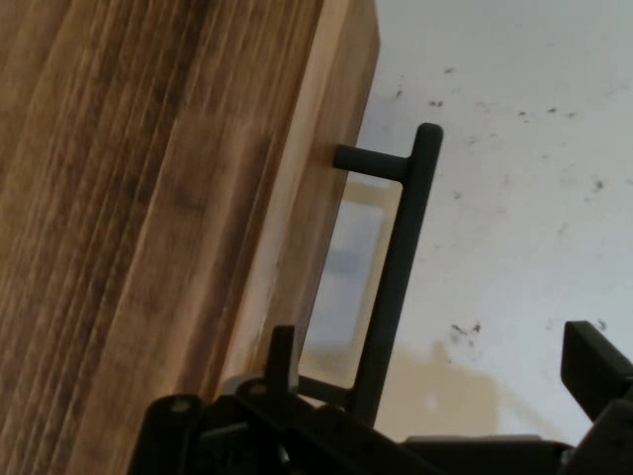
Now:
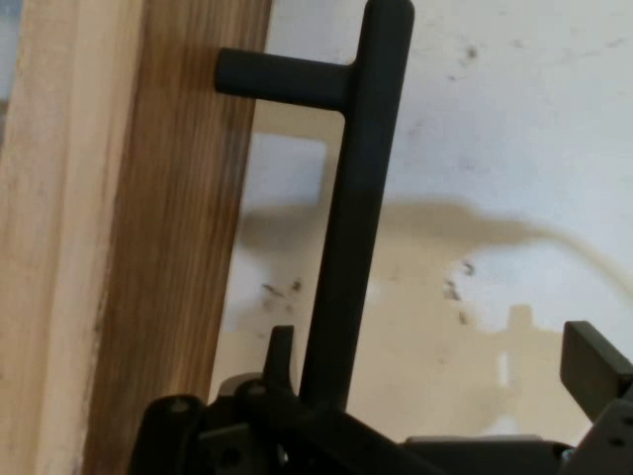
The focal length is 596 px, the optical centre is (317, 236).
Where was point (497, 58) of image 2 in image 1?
[619, 189]
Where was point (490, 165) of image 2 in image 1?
[615, 257]
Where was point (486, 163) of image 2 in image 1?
[612, 255]
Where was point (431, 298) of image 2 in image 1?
hidden
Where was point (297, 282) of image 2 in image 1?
[477, 325]
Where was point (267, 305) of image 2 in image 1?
[454, 339]
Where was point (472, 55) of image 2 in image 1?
[602, 186]
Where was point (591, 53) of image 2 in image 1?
out of view
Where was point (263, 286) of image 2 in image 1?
[452, 326]
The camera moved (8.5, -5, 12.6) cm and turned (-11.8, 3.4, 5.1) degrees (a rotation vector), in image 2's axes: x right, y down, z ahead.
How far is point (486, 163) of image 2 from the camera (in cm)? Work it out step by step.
In image 1: (612, 255)
Lens distortion: small
With the camera's turn undone = (612, 255) rotated by (11.8, -3.4, -5.1) degrees = (569, 108)
Disparity in x = 569 - 486 = 83 px
Pixels from centre = 569 - 317 = 252 px
Depth = (focal length * move right - pixels from centre * move ahead) / disparity = (596 * 8.5 - 252 * 12.6) / 83 = (5066 - 3175.2) / 83 = 1890.8 / 83 = 22.8 cm
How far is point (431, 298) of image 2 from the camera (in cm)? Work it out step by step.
In image 1: hidden, so can't triangulate
Depth by eye ~ 24.1 cm
